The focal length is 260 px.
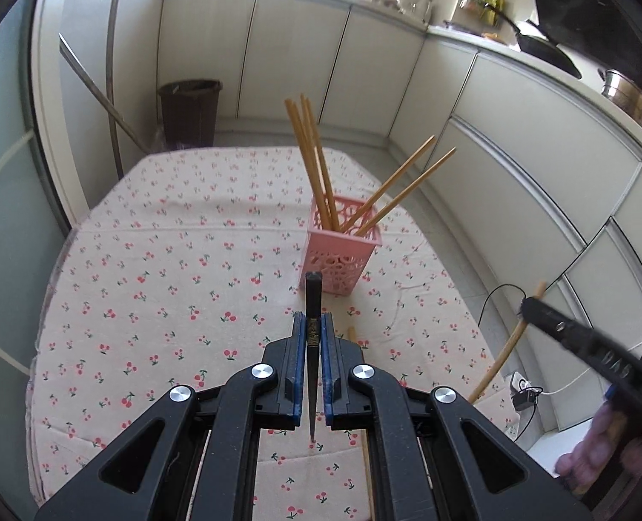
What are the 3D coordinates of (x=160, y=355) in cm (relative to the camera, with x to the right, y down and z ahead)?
(-16.9, 10.1, 22.7)

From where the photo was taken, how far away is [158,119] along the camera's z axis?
2.953 ft

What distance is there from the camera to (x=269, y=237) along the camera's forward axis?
1.232 feet

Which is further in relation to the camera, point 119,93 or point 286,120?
point 286,120

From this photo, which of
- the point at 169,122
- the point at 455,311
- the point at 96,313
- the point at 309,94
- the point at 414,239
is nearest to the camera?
the point at 96,313

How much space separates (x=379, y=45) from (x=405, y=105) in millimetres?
351

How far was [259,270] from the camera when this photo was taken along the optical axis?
13.12 inches

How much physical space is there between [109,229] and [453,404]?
0.451 m

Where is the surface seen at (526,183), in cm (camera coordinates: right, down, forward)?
(62.7, -22.9, 59.2)

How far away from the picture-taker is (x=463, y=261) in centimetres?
89.4

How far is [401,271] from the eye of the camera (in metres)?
0.392

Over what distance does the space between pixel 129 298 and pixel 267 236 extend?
0.700 feet

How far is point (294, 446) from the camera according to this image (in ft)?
0.674

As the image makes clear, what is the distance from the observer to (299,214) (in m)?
0.417

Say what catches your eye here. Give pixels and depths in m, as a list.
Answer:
- black chopstick (313, 319): 0.120 m
- cherry-print tablecloth (166, 277): 0.289 m
- pink holder (343, 255): 0.283 m
- dark bin (189, 111): 0.737 m

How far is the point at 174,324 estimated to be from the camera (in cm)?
25.4

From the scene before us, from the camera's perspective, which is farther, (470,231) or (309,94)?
(309,94)

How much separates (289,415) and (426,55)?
1413 mm
